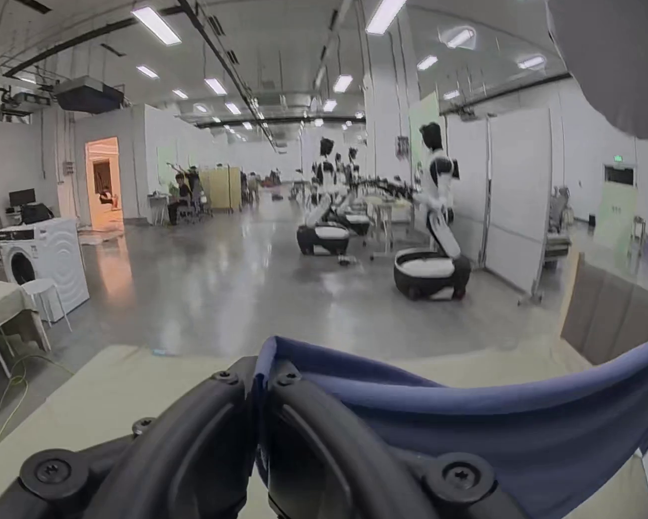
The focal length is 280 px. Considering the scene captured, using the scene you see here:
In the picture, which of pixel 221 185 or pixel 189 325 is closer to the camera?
pixel 189 325

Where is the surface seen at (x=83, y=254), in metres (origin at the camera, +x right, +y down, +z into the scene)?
(-3.978, -0.019, 3.562)

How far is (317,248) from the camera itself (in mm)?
4011

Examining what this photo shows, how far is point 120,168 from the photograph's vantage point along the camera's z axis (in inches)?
220.05

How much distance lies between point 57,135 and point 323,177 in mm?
6739

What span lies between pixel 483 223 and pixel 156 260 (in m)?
4.422

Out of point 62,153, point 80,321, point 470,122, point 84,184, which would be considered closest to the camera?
point 80,321

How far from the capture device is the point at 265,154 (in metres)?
7.526

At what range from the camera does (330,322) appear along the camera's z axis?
2217 mm

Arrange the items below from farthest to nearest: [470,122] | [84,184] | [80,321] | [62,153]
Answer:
[84,184]
[62,153]
[470,122]
[80,321]

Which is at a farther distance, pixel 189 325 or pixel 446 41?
pixel 446 41

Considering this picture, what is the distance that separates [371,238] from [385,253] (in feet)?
3.397

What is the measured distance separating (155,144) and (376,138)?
17.866ft

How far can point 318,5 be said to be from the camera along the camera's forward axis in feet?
15.812

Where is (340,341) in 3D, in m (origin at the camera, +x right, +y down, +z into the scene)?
(0.132, 0.574, 1.950)

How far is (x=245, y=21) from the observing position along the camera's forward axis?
5.184 m

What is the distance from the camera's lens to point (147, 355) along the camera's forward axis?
0.887 meters

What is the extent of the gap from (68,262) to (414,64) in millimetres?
6968

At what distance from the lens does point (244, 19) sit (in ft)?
16.614

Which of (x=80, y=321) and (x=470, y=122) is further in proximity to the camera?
(x=470, y=122)

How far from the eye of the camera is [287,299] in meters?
2.623

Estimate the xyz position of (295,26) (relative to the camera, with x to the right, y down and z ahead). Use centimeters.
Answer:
(-40.5, -593.9, 563.0)

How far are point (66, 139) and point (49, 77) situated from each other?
1.753 meters
